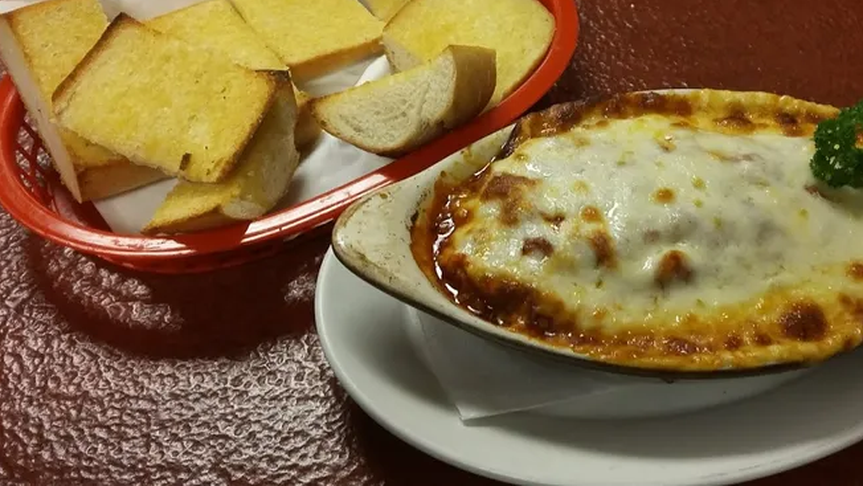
**how far between the white paper napkin at column 499, row 372 and the melted mozzarella cheese at column 684, row 223
Measure in m. No need to be exact. Digits only.**
0.08

**distance camera the red plastic basket at column 275, row 229
Measure in m. No need to be exact. Digits only.**
0.47

**Quick one: depth of the white paper napkin at column 499, row 372, in m? No need to be exact. Digits only.**
0.42

